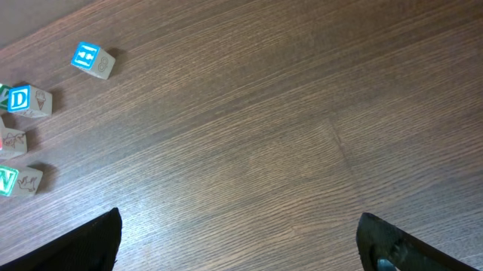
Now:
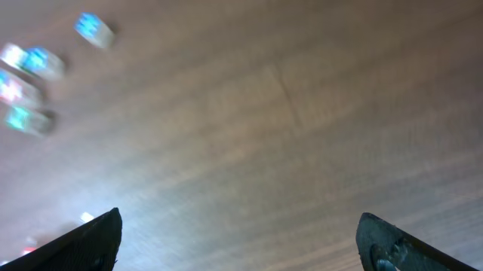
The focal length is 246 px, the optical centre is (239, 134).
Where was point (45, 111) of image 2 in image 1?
[35, 164]
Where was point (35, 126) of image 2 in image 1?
[24, 187]
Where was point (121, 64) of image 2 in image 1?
[128, 102]
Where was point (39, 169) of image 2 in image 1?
[35, 239]
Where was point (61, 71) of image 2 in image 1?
[50, 107]
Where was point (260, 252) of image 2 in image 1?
out of view
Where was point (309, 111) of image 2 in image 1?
[375, 181]
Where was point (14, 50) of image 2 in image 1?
out of view
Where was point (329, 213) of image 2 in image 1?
out of view
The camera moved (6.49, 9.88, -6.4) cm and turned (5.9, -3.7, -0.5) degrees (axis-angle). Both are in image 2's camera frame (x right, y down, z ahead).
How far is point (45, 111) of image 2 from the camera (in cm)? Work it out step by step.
Match in image 1: (35, 164)
Lens distortion: small
With the camera's turn undone = (35, 164) rotated by (-5.9, 3.7, 0.5) degrees = (57, 186)
Parallax in y = 186 - 111 = 75 px
Pixels from centre = 186 - 134 = 52 px
Depth = (focal length · move down - pixels from centre · move ahead) / parallax = (246 · 9.88 - 52 · (-6.4)) / 75 = (2430.48 - (-332.8)) / 75 = 2763.28 / 75 = 36.8 cm
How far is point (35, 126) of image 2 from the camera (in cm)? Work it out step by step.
Match in image 1: (24, 187)
Lens distortion: small
With the camera's turn undone = (24, 187) rotated by (-5.9, 3.7, 0.5) degrees = (45, 209)
Parallax in y = 209 - 126 = 83 px
Pixels from centre = 209 - 134 = 75 px
Depth = (focal length · move down - pixels from centre · move ahead) / parallax = (246 · 9.88 - 75 · (-6.4)) / 83 = (2430.48 - (-480)) / 83 = 2910.48 / 83 = 35.1 cm
